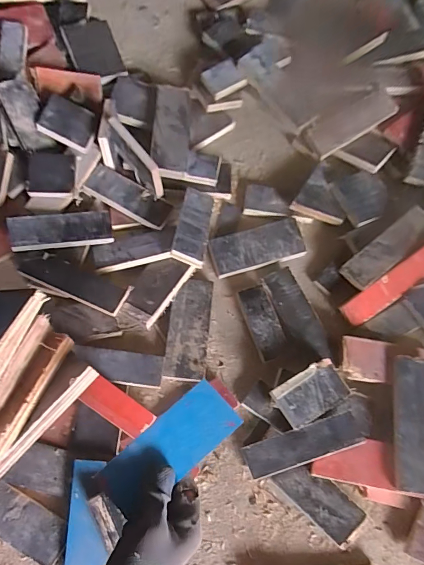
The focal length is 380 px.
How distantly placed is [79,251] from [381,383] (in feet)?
1.641

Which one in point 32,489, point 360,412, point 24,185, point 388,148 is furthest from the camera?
point 388,148

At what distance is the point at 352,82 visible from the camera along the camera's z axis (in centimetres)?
80.6

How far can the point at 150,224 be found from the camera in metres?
0.657

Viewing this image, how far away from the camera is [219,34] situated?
85.3 cm

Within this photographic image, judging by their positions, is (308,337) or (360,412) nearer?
(360,412)

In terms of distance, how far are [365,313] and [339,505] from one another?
293 mm

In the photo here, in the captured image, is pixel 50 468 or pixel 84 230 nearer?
pixel 50 468

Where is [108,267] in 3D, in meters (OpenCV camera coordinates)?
(-0.166, -0.011, 0.612)

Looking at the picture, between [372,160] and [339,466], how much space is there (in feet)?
1.679

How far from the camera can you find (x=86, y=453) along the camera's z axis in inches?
18.33

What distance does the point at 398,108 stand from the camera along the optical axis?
79.5 cm

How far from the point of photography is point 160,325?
1.942ft

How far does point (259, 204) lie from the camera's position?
702mm

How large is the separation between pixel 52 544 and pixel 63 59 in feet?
2.582

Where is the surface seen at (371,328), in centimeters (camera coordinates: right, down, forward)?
(24.3, 8.6, 62.7)

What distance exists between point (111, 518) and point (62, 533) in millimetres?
79

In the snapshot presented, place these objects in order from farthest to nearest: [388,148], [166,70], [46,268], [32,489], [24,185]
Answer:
[166,70]
[388,148]
[24,185]
[46,268]
[32,489]

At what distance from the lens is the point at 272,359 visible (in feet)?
1.890

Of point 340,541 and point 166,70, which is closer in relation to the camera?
point 340,541

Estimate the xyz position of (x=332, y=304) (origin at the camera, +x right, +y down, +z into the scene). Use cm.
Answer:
(18.6, 5.0, 64.0)

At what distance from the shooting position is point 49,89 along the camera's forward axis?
2.328 feet

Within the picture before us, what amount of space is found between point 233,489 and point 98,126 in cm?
59.2
